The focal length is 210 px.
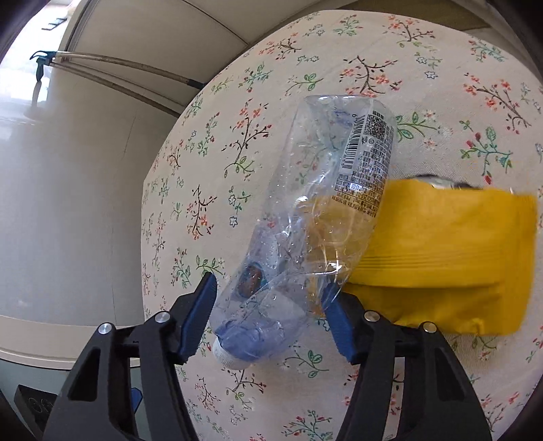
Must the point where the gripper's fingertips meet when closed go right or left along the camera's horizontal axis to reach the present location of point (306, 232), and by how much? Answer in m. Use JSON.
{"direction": "right", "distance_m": 0.018}

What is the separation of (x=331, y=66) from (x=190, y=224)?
8.24 inches

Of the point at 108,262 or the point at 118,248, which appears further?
the point at 118,248

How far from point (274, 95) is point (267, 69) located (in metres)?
0.045

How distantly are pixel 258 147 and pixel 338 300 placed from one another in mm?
133

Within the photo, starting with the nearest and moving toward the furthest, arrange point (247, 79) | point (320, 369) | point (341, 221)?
point (341, 221), point (320, 369), point (247, 79)

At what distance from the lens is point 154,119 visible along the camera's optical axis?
619mm

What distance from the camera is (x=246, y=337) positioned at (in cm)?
10.5

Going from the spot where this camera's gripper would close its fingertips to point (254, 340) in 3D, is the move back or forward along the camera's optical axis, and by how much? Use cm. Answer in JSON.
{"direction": "back", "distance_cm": 2.4}

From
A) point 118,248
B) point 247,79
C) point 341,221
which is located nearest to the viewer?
point 341,221

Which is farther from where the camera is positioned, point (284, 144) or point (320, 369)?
point (284, 144)

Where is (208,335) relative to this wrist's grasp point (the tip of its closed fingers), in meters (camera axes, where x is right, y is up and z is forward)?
(-0.061, -0.077, 0.056)

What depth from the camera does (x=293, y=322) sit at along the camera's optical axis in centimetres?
10.3

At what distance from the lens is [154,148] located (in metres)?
0.599

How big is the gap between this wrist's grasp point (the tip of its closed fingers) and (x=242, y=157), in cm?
10.9

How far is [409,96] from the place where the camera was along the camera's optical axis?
96 millimetres

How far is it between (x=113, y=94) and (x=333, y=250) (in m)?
0.855

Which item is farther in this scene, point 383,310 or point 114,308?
point 114,308

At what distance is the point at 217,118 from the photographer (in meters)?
0.209

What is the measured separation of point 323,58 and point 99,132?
2.147 ft

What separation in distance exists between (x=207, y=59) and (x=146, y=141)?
1.279ft

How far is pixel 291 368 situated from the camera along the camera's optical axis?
126mm

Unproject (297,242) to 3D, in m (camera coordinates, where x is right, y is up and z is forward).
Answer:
(0.015, -0.009, 0.104)

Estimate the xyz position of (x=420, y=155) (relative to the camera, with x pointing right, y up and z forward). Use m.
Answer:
(0.089, 0.040, 0.093)

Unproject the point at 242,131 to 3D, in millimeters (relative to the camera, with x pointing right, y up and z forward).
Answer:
(-23, 87, 181)

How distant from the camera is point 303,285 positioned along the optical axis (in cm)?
9.8

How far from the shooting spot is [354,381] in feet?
0.316
